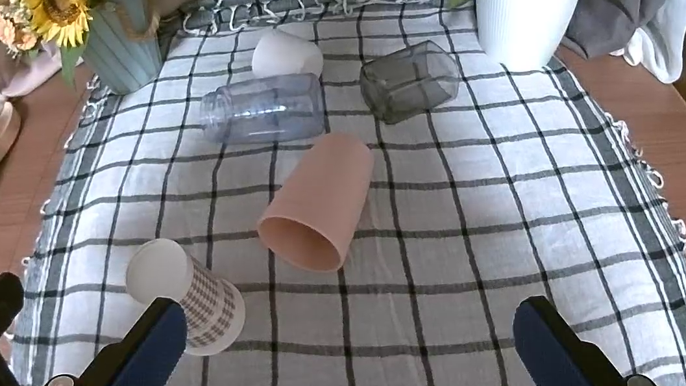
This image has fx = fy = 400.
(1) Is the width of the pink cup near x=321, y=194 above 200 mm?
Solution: No
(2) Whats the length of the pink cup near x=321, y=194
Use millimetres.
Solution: 124 mm
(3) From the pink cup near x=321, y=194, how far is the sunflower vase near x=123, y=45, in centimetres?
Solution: 37.6 cm
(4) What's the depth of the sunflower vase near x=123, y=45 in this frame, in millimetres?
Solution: 456 mm
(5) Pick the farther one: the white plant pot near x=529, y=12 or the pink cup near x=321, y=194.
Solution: The white plant pot
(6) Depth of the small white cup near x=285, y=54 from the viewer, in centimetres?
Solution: 43.9 cm
